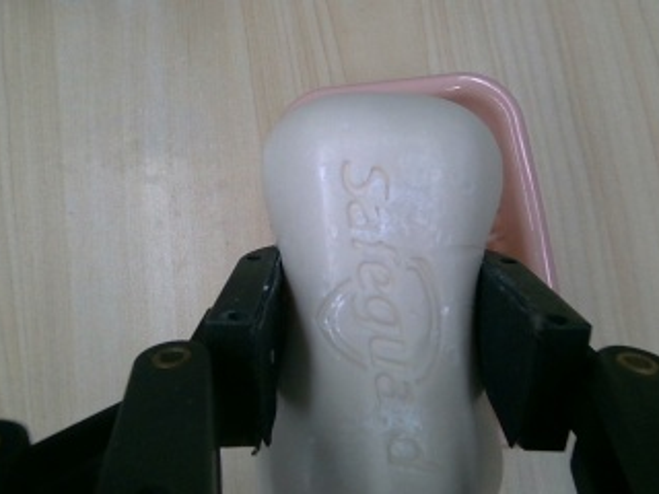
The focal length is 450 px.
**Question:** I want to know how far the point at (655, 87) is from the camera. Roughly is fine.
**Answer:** The camera is 0.19 m from the point at (655, 87).

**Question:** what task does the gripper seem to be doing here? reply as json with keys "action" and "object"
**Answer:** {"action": "gripping", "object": "bar of soap"}

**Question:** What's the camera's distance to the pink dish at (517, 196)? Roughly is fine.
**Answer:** The depth is 0.15 m.

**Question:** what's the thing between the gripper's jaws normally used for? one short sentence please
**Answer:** it's used for washing your hands and body.

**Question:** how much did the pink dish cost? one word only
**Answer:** unknown

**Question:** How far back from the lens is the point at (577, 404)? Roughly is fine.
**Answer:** Depth: 0.07 m.

